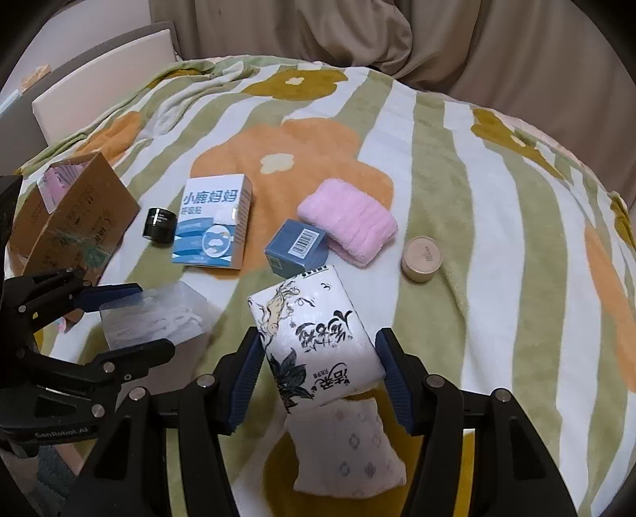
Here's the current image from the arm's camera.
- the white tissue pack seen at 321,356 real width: 0.04 metres.
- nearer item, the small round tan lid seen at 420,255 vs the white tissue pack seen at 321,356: The white tissue pack.
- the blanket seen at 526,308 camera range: 0.17 metres.
